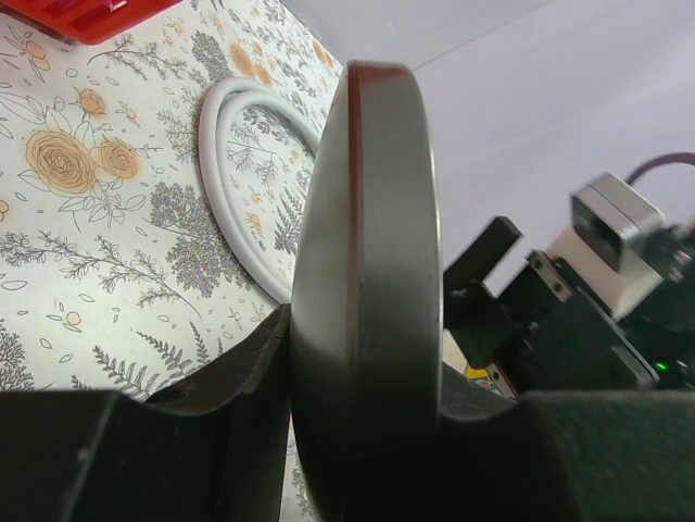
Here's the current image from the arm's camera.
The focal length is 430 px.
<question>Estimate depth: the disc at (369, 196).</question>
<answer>About 0.068 m.</answer>
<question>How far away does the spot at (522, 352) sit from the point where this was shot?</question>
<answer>About 0.285 m.</answer>
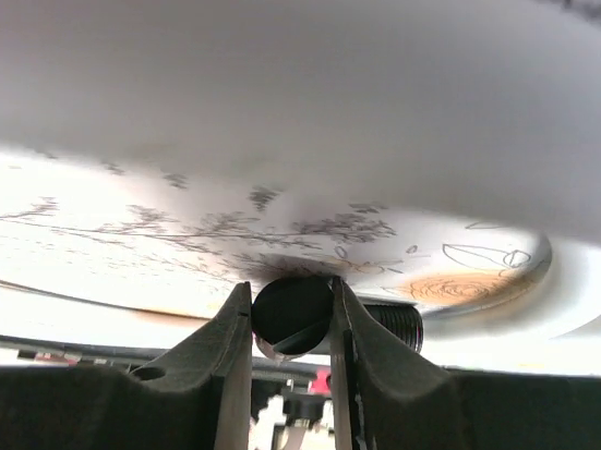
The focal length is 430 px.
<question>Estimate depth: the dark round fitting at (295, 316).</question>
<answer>About 0.139 m.</answer>
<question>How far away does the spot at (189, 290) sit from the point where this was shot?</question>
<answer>About 0.180 m.</answer>
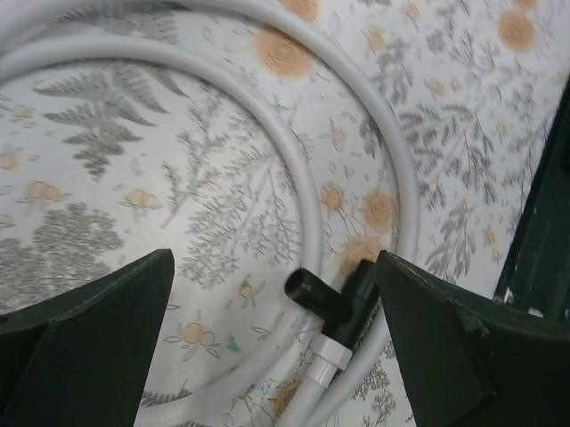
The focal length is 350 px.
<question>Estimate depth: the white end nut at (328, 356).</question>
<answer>About 0.218 m.</answer>
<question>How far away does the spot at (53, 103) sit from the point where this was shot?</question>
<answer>About 0.224 m.</answer>
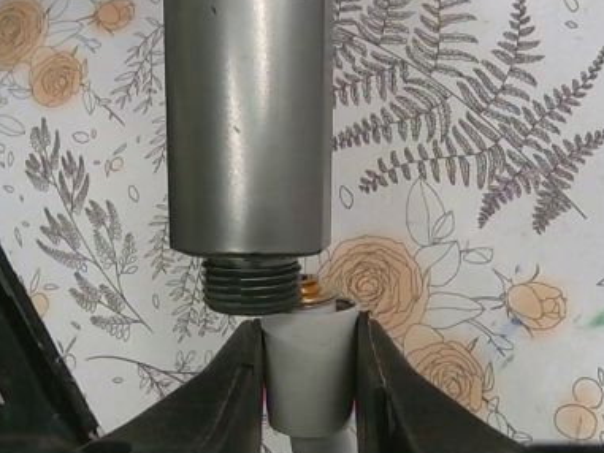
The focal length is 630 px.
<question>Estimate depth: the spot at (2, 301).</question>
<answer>About 0.269 m.</answer>
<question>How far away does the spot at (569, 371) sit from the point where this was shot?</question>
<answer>About 0.196 m.</answer>
